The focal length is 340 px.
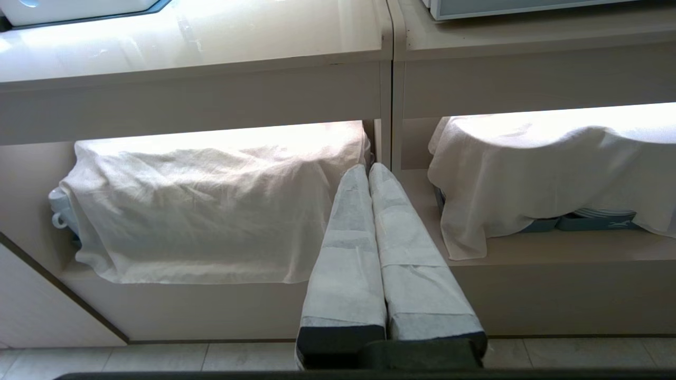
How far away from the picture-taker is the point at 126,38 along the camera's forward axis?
0.577 m

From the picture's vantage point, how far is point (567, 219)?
31.17 inches

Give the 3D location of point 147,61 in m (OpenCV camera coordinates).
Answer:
(-0.272, -0.190, 0.486)

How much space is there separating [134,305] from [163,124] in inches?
25.54

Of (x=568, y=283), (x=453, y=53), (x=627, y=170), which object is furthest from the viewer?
(x=568, y=283)

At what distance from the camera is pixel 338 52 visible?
0.445 meters

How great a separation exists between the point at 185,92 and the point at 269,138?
32.4cm

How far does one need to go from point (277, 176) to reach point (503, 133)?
0.479 m

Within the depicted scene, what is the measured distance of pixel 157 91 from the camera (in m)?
0.486

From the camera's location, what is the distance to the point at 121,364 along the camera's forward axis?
106.9 centimetres

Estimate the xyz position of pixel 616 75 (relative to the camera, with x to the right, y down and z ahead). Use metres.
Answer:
(0.365, -0.158, 0.453)

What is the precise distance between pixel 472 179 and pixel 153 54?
63.3 cm

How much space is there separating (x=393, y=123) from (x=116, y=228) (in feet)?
2.362

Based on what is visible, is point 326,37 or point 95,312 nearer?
point 326,37

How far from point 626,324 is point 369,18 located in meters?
1.052

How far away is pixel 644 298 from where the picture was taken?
84.9cm

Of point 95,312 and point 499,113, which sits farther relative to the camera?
point 95,312

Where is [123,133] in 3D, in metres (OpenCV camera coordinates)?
(-0.338, -0.097, 0.538)

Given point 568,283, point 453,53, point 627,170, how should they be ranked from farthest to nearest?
1. point 568,283
2. point 627,170
3. point 453,53

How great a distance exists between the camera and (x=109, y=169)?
82.2cm

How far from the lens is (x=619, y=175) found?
2.246ft

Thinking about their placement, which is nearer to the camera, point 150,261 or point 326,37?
point 326,37

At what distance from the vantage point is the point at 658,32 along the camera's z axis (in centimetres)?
41.3
